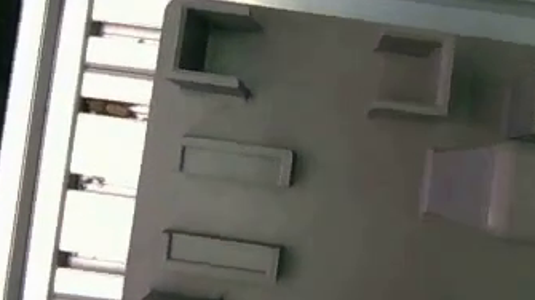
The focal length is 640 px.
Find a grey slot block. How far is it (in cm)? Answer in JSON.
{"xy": [261, 165], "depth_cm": 30.8}
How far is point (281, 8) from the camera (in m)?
0.322
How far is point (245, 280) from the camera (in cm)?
30.4
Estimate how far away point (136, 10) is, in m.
0.327
